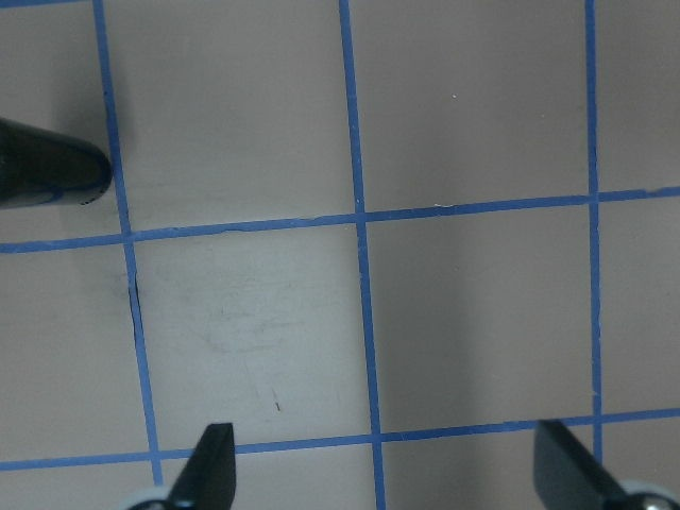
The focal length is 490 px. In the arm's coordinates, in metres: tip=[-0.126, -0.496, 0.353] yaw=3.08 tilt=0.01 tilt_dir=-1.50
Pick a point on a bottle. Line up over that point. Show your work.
Bottle: at (48, 167)
Where the gripper would land: (355, 278)
Error right in the picture ≈ -0.247 m
Error up in the picture ≈ 0.108 m
Picture right, in the arm's axes = (cos(yaw), sin(yaw)) = (cos(3.08), sin(3.08)) = (-0.998, 0.062)
Picture up, in the arm's axes = (-sin(yaw), cos(yaw)) = (-0.062, -0.998)
Move = error right · picture right + error up · picture up = -0.247 · (-0.998, 0.062) + 0.108 · (-0.062, -0.998) = (0.240, -0.123) m
Target = tip + move = (-0.126, -0.496) + (0.240, -0.123) = (0.114, -0.619) m
Distance to move = √(0.240² + (-0.123)²) = 0.270 m
Lined up already (within 0.02 m)? 0.270 ≥ 0.02, so no
